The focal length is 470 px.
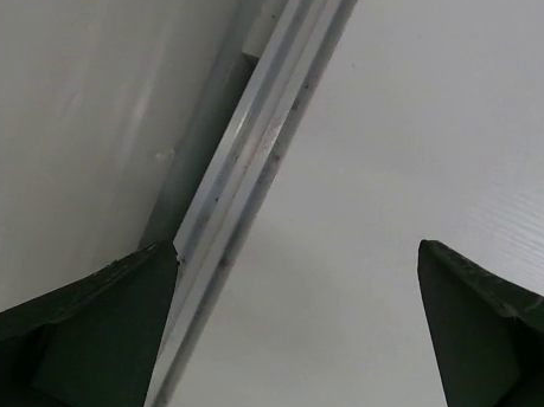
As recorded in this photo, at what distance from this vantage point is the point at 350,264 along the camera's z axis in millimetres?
290

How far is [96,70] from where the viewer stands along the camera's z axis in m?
0.25

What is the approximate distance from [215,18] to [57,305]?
0.971ft

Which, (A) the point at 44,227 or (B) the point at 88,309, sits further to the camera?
(A) the point at 44,227

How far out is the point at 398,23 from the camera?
29.7cm

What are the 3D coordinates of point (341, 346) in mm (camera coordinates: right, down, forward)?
(44, 89, 286)

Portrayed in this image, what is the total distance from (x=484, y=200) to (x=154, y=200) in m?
0.25

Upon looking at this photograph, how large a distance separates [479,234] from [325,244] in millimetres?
95

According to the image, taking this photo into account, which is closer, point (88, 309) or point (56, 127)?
point (88, 309)

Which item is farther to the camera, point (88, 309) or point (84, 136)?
point (84, 136)

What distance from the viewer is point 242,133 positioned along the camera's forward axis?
0.34 m

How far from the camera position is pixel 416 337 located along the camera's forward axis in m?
0.28

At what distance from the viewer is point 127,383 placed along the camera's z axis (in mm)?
115

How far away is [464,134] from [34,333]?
26.3 centimetres

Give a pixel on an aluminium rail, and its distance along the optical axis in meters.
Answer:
(267, 104), 0.324 meters

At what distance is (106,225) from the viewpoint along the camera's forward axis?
32.7 centimetres

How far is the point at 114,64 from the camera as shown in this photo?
0.26 metres

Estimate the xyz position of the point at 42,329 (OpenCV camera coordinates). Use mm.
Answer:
(-39, 22, 83)
